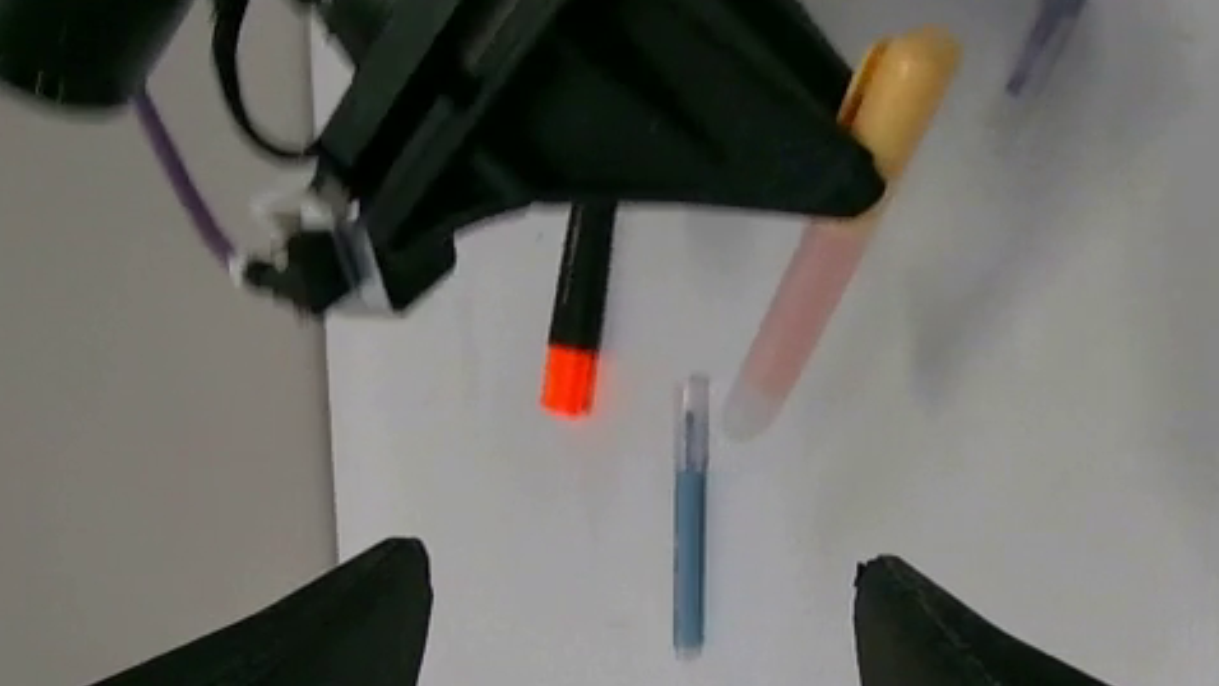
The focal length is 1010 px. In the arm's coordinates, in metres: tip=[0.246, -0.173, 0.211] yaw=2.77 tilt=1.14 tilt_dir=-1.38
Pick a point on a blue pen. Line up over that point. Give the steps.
Blue pen: at (692, 394)
Going straight down, the gripper lands at: (1192, 521)
Error right in the image: about -0.203 m
Error up in the image: about 0.043 m
Image right, in the arm's axes = (cos(yaw), sin(yaw)) = (cos(2.77), sin(2.77)) = (-0.932, 0.363)
Image up, in the arm's axes = (-sin(yaw), cos(yaw)) = (-0.363, -0.932)
Move = error right * image right + error up * image up = -0.203 * (-0.932, 0.363) + 0.043 * (-0.363, -0.932) = (0.174, -0.114) m
Target = tip + move = (0.246, -0.173) + (0.174, -0.114) = (0.420, -0.287) m
Distance to move = sqrt(0.174^2 + (-0.114)^2) = 0.208 m
Lined up already (within 0.02 m)? 0.208 >= 0.02, so no
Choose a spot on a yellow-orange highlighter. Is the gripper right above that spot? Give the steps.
Yellow-orange highlighter: at (896, 93)
Going straight down, the gripper lands at: (1192, 521)
Error right in the image: about -0.015 m
Error up in the image: about 0.095 m
Image right, in the arm's axes = (cos(yaw), sin(yaw)) = (cos(2.77), sin(2.77)) = (-0.932, 0.363)
Image up, in the arm's axes = (-sin(yaw), cos(yaw)) = (-0.363, -0.932)
Move = error right * image right + error up * image up = -0.015 * (-0.932, 0.363) + 0.095 * (-0.363, -0.932) = (-0.021, -0.094) m
Target = tip + move = (0.246, -0.173) + (-0.021, -0.094) = (0.225, -0.267) m
Distance to move = sqrt((-0.021)^2 + (-0.094)^2) = 0.096 m
Lined up (within 0.02 m)? 0.096 >= 0.02, so no
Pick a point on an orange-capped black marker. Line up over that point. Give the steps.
Orange-capped black marker: at (590, 235)
Going straight down, the gripper lands at: (1192, 521)
Error right in the image: about -0.257 m
Error up in the image: about 0.118 m
Image right, in the arm's axes = (cos(yaw), sin(yaw)) = (cos(2.77), sin(2.77)) = (-0.932, 0.363)
Image up, in the arm's axes = (-sin(yaw), cos(yaw)) = (-0.363, -0.932)
Move = error right * image right + error up * image up = -0.257 * (-0.932, 0.363) + 0.118 * (-0.363, -0.932) = (0.197, -0.203) m
Target = tip + move = (0.246, -0.173) + (0.197, -0.203) = (0.443, -0.376) m
Distance to move = sqrt(0.197^2 + (-0.203)^2) = 0.283 m
Lined up already (within 0.02 m)? 0.283 >= 0.02, so no
